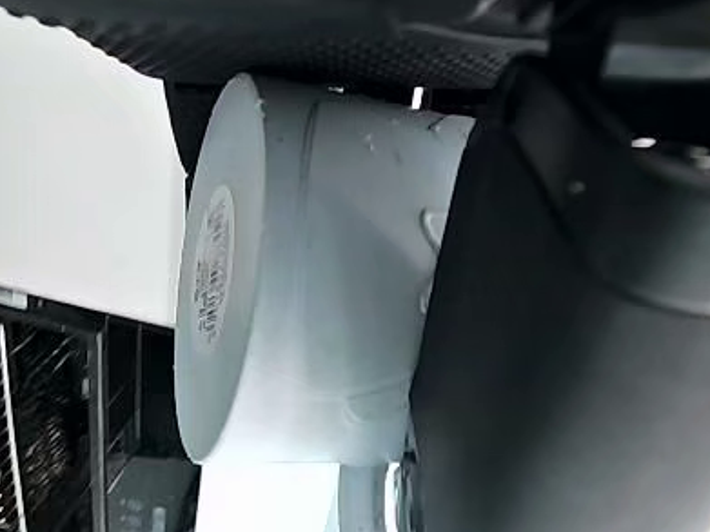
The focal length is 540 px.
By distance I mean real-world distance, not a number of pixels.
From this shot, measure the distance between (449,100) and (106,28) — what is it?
0.183 feet

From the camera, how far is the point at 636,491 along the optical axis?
0.177ft

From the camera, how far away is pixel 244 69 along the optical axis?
8.8 centimetres

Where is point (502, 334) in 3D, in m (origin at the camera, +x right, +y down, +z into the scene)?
(0.015, 0.007, 0.058)

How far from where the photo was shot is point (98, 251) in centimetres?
42.2

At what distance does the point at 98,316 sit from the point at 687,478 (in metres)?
0.484

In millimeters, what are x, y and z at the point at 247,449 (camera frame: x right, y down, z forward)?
(-15, 26, 78)

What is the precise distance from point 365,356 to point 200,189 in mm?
45

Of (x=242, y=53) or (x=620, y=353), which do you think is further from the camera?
(x=242, y=53)

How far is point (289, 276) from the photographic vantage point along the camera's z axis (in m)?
0.070

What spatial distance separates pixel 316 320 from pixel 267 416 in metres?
0.015

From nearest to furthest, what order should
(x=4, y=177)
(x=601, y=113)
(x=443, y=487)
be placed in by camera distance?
(x=601, y=113), (x=443, y=487), (x=4, y=177)

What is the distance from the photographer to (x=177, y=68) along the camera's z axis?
89 mm

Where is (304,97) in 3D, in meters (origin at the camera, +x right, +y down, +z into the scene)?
(-0.007, -0.025, 0.080)

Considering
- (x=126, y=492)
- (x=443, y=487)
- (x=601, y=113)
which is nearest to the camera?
(x=601, y=113)

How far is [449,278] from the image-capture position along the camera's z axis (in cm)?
6.7

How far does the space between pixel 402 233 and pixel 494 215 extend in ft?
0.066

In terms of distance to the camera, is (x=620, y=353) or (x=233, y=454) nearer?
(x=620, y=353)

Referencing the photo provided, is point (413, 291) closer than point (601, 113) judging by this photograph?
No

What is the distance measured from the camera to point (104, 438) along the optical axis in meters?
0.535

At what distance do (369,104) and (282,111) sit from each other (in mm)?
16

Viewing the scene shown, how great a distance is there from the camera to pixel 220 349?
80mm

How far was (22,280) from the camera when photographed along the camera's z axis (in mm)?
450
